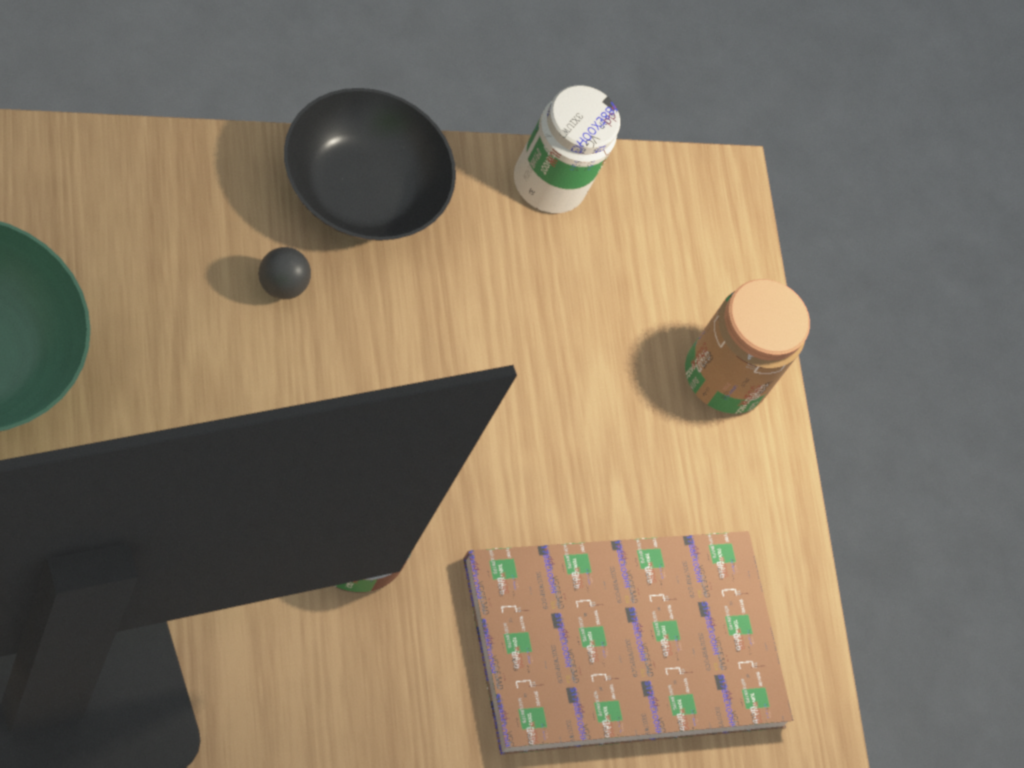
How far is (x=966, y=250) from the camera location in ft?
11.30

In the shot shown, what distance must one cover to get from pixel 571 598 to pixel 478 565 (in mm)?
78

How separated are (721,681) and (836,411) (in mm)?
1102

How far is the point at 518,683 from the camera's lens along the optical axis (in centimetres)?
217.7

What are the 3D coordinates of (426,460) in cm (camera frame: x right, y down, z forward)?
(-5.8, 5.2, 190.1)

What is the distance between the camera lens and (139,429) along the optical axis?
220.7cm

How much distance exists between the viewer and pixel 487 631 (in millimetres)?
2190

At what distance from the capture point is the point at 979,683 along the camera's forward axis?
3.17 meters

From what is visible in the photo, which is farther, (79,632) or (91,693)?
(91,693)

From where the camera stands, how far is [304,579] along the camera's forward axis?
6.692 ft

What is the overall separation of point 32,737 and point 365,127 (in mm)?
612

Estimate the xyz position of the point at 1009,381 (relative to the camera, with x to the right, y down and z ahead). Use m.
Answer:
(0.595, -0.003, 3.372)

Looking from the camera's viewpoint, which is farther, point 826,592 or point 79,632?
point 826,592

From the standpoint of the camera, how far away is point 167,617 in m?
2.02

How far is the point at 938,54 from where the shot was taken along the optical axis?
3.57 m

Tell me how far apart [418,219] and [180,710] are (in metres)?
0.48

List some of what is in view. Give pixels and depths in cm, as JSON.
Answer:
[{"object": "ball", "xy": [284, 273], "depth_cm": 225.9}, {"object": "jar", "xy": [747, 346], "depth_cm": 226.7}]

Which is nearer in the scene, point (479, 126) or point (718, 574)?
point (718, 574)
